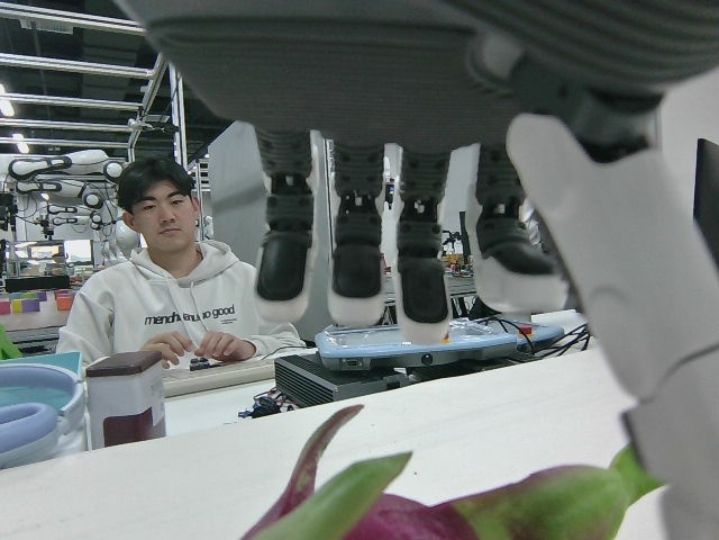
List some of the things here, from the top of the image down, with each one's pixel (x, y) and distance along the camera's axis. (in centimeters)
- light blue plastic tray: [373, 347]; 76.8 cm
- white keyboard: [176, 383]; 93.5 cm
- dragon fruit: [576, 502]; 16.6 cm

